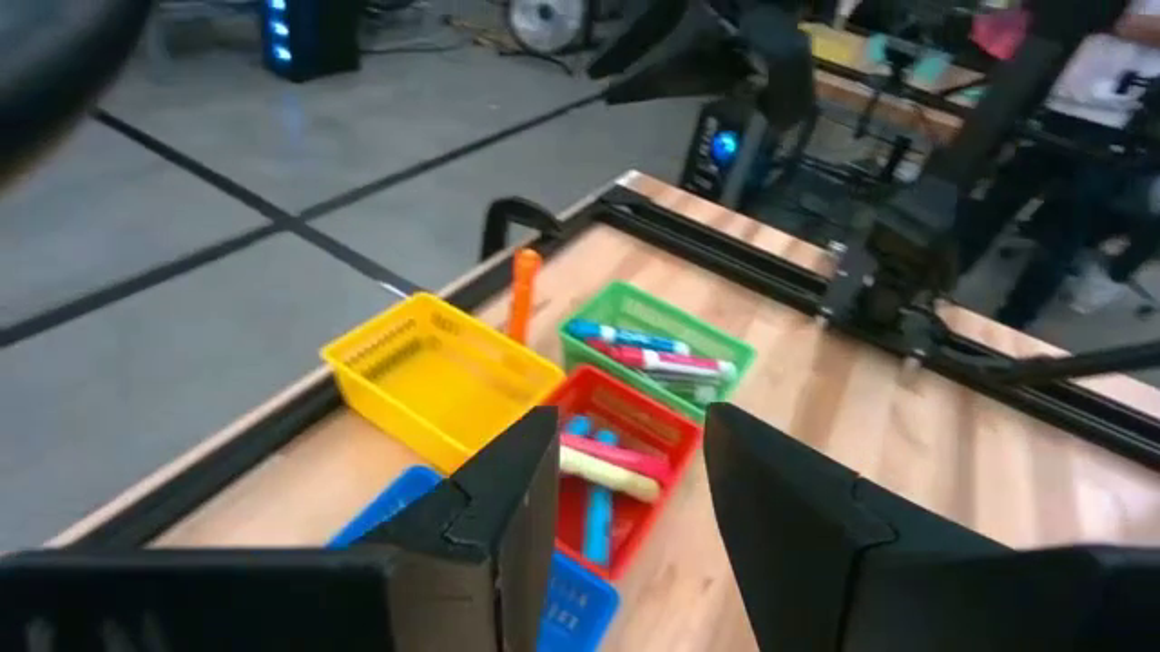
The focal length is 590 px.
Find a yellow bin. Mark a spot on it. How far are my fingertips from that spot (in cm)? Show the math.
Where the fingertips would meet: pixel (638, 434), depth ≈ 11.0 cm
Yellow bin: pixel (437, 377), depth ≈ 50.6 cm
Forward = object depth - fingertip depth = 50.6 - 11.0 = 39.6 cm
Right of the fingertips ≈ -13.6 cm
Down from the fingertips ≈ 2.1 cm
Total distance = √(forward² + right² + down²) = √(39.6² + (-13.6)² + 2.1²) = 41.9 cm
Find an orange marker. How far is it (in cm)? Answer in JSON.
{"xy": [526, 265], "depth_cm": 46.9}
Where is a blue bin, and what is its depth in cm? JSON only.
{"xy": [582, 598], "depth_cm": 34.0}
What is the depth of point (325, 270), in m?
1.955
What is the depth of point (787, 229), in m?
2.426
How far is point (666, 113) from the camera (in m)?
3.724
